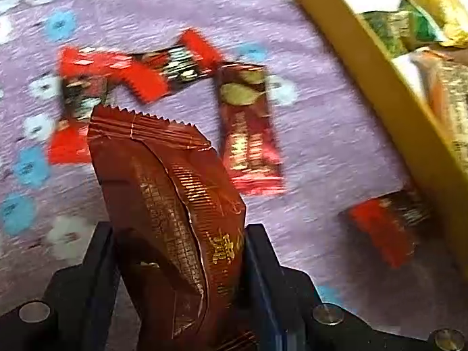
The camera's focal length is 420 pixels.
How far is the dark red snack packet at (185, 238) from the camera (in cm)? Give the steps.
Real size ~ 3.5 cm
Edges: (115, 253), (243, 227)
Size in pixels = sqrt((243 - 115)**2 + (253 - 227)**2) = 131 px
Distance from the camera = focal length * real size / size in pixels = 420 * 3.5 / 131 = 11.2 cm
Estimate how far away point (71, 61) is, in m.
0.222
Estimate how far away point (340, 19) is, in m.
0.254
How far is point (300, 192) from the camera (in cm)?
20.8
